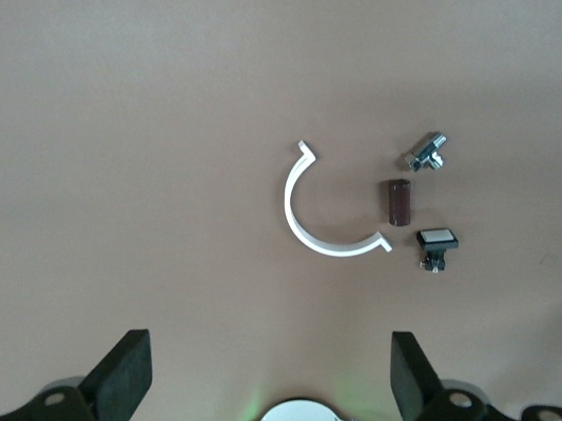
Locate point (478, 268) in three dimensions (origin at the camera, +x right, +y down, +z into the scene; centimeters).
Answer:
(30.0, 8.9, 61.1)

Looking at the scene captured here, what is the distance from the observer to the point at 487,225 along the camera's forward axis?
0.586 m

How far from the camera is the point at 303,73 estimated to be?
51.7 cm

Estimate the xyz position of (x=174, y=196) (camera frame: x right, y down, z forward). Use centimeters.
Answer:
(-14.9, -2.0, 57.9)

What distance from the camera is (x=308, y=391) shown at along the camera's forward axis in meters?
0.698

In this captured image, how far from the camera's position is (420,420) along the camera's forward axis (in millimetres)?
100

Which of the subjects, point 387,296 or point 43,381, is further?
point 43,381

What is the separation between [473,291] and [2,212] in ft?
2.319

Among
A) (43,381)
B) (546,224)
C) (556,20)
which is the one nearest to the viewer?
(556,20)

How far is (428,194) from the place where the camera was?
57.1cm

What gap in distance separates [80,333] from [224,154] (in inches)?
14.93

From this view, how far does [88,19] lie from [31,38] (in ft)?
0.252

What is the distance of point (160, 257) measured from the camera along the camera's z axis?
0.613m

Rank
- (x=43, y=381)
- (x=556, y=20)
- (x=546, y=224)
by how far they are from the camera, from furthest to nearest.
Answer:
(x=43, y=381) → (x=546, y=224) → (x=556, y=20)

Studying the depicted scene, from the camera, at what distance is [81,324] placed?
2.158ft

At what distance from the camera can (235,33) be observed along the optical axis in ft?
1.645

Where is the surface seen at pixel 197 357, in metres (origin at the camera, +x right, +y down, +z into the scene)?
(-0.135, 0.240, 0.676)

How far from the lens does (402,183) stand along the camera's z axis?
54.5 cm

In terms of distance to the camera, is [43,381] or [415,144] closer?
[415,144]

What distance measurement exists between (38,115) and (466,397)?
1.959 ft

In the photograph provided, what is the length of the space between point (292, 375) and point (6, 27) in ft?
2.099

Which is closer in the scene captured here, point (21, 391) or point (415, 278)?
point (415, 278)

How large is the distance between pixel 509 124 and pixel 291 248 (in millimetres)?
347
